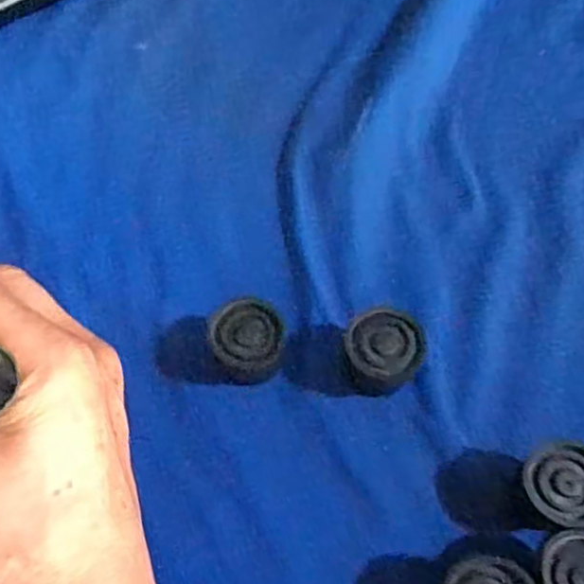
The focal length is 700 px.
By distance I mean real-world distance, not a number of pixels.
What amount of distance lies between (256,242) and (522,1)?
0.231 meters

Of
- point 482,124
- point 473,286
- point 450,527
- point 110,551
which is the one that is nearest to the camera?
point 110,551

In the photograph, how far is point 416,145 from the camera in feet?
1.291

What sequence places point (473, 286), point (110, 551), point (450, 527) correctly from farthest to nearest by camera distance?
point (473, 286), point (450, 527), point (110, 551)

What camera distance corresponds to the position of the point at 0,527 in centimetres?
20.8

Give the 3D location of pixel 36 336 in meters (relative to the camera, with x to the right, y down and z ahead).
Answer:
(-0.084, 0.015, 0.223)

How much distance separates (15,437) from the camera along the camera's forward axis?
214mm

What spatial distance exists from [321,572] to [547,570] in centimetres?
9.0

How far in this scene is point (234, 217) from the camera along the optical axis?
0.382 metres

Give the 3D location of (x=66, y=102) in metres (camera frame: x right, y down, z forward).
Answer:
(-0.135, -0.114, 0.416)

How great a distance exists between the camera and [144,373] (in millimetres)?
335

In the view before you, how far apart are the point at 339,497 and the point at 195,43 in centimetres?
28.6

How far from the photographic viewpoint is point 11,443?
0.213 metres

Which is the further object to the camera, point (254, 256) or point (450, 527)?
point (254, 256)

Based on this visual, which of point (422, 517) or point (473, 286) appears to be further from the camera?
point (473, 286)

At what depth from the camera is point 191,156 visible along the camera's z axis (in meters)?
0.400

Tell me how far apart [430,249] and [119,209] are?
171 millimetres

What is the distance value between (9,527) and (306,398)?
15.7 cm

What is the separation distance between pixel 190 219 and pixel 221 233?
0.066 ft

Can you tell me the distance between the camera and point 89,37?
0.439 m

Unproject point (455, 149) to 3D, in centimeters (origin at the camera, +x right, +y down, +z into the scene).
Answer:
(9.0, -7.8, 39.4)

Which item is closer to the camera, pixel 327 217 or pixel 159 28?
pixel 327 217

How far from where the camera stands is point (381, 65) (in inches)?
16.44
